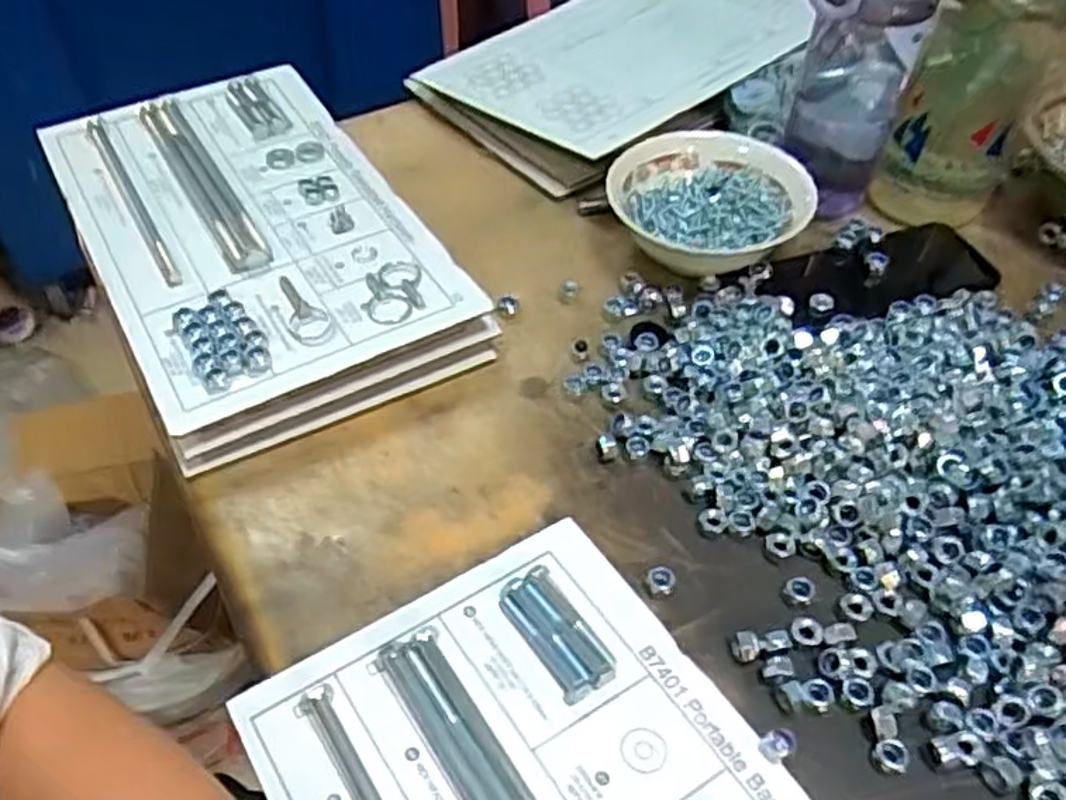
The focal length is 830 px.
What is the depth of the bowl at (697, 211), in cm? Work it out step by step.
Edges: (607, 201), (819, 201)
Real size: about 16.0 cm
Size in pixels = 819 - 607 = 212 px
Distance from the camera = focal length * real size / size in pixels = 830 * 16.0 / 212 = 62.6 cm
